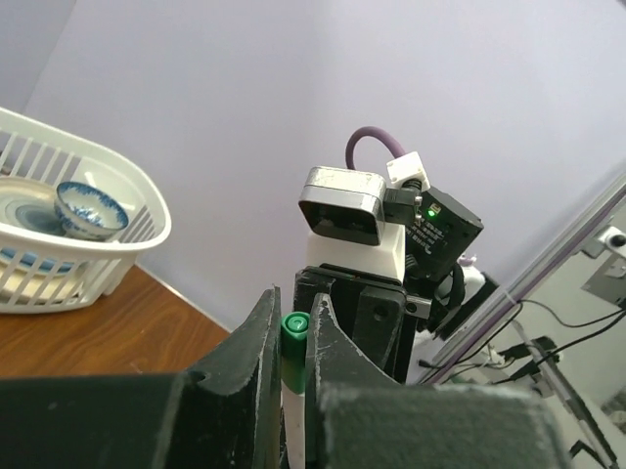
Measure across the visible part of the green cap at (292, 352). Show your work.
Physical span ≈ 2.6 cm
Edges: (291, 389), (295, 312)
Span in the image = √((295 − 291)² + (389 − 312)²) = 77 px
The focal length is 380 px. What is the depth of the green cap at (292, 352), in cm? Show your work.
Depth = focal length × physical span ÷ span in the image = 380 × 2.6 ÷ 77 = 12.8 cm
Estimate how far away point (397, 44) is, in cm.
67.2
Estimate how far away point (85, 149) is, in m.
0.714
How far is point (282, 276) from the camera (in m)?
0.832
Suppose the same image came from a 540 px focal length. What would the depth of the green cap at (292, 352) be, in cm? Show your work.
Depth = focal length × physical span ÷ span in the image = 540 × 2.6 ÷ 77 = 18.2 cm
